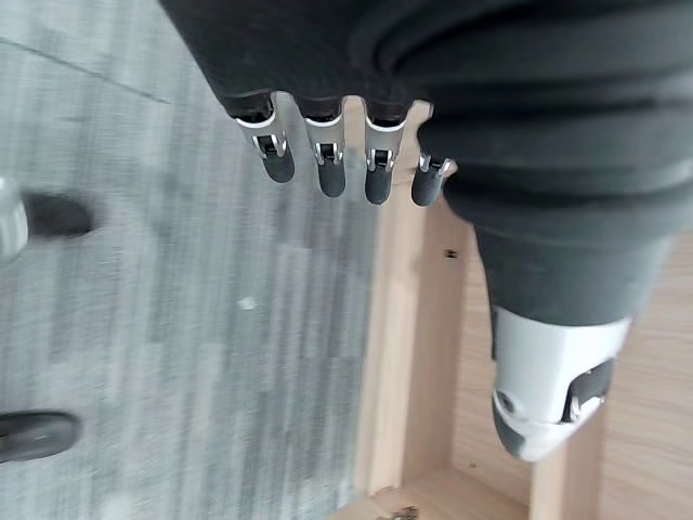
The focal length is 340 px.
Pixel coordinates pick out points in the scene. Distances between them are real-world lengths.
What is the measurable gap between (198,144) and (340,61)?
0.63m

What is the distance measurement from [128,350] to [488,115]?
0.64 meters

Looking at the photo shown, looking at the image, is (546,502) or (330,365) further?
(330,365)

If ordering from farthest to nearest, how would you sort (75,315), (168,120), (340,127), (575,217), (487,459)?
1. (487,459)
2. (168,120)
3. (75,315)
4. (340,127)
5. (575,217)

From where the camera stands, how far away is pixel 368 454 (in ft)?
2.66

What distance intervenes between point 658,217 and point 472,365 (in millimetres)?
1012

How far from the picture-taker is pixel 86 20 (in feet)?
1.63

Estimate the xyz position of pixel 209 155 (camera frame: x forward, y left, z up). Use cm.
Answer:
(60.9, 26.3, 22.3)

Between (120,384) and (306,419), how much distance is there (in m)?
0.38

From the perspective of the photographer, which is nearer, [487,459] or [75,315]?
[75,315]

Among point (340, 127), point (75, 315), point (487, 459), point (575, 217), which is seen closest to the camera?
point (575, 217)

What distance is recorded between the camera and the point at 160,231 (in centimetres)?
56.5

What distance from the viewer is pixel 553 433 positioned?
0.07m

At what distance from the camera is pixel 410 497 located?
81.5 cm

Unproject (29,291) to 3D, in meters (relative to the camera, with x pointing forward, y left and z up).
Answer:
(0.465, 0.451, -0.017)

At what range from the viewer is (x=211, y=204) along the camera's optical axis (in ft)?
2.02

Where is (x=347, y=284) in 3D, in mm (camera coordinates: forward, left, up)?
(819, 21, -12)

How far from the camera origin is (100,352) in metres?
0.52

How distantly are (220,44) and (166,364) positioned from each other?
61.5cm

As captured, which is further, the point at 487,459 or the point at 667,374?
the point at 487,459

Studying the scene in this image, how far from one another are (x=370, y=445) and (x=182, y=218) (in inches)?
25.49

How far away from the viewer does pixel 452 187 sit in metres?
0.07

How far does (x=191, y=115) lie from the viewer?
58.9 cm
